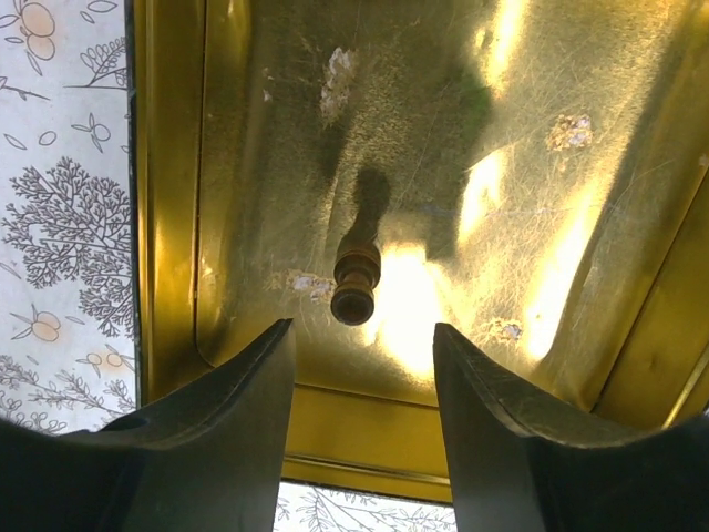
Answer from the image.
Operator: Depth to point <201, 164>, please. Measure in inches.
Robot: 6 inches
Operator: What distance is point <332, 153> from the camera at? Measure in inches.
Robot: 6 inches
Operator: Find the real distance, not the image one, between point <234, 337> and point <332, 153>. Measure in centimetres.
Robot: 8 centimetres
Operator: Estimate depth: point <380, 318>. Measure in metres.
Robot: 0.18 metres
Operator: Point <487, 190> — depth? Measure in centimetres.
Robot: 16 centimetres
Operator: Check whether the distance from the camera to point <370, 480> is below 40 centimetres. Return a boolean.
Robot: true
